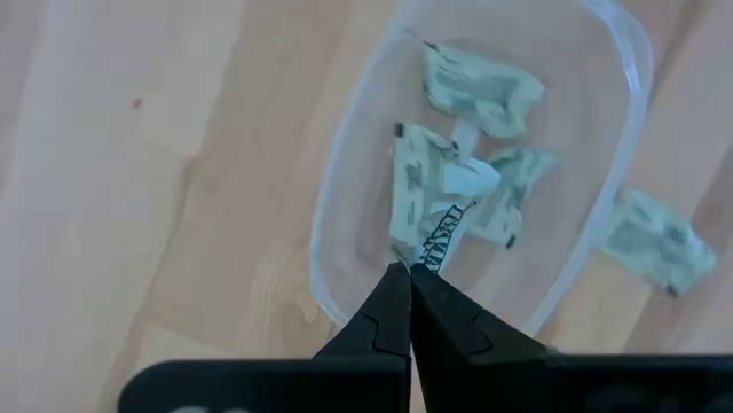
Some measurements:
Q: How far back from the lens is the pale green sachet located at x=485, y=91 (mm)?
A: 170 millimetres.
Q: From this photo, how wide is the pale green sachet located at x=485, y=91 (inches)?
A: 1.1 inches.
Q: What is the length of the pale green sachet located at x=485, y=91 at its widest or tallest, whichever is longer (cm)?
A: 5.0 centimetres.
